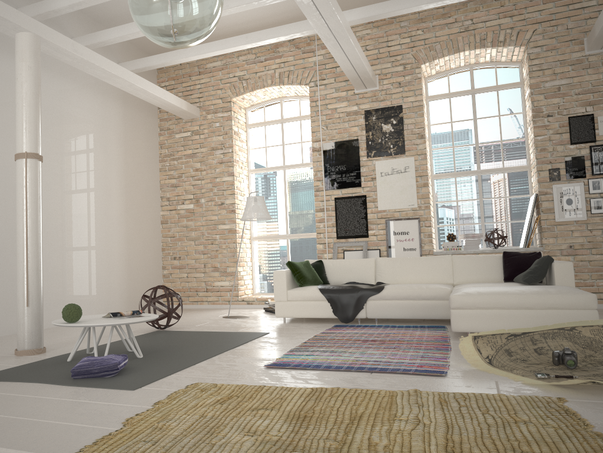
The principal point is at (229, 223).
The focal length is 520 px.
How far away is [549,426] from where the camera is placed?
2.34 m

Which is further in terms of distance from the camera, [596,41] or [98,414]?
[596,41]

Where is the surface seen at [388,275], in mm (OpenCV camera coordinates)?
(2075, 668, 6841)

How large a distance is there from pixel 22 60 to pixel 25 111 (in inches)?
20.1

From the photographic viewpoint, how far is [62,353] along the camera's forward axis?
4956 mm

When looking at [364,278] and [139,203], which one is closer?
[364,278]

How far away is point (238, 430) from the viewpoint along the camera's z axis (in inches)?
96.0

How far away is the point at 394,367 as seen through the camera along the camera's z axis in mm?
3736

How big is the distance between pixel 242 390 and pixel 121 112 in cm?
677

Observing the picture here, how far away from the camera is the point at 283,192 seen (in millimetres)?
9681

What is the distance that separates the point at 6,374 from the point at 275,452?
2634 millimetres

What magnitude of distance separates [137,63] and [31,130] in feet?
13.7

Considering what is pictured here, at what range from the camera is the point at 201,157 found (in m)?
9.66

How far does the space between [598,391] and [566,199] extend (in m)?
5.19

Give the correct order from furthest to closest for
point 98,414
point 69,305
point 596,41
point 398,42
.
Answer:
point 398,42, point 596,41, point 69,305, point 98,414

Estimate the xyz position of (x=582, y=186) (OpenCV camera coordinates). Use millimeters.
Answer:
(4808, -513, 7152)

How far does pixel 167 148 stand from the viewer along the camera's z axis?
32.7 ft

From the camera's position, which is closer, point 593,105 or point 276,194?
point 593,105

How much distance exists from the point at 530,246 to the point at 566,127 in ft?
5.94

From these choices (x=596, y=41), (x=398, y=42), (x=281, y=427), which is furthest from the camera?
(x=398, y=42)

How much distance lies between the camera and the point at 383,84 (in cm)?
836

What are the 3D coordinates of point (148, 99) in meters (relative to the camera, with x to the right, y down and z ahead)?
(-1.32, -2.02, 8.58)

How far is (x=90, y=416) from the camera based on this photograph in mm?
2794
